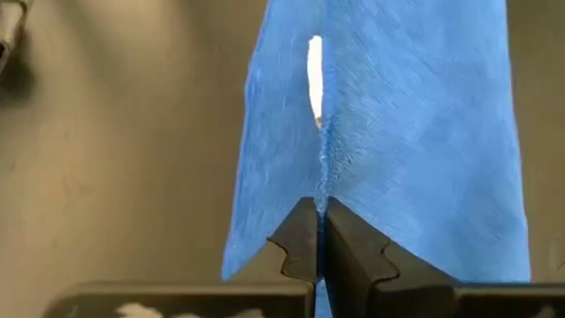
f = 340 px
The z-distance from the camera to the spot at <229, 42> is 25 centimetres.
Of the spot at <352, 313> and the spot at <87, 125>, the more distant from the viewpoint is the spot at <87, 125>.
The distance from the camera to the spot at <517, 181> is 17 centimetres.
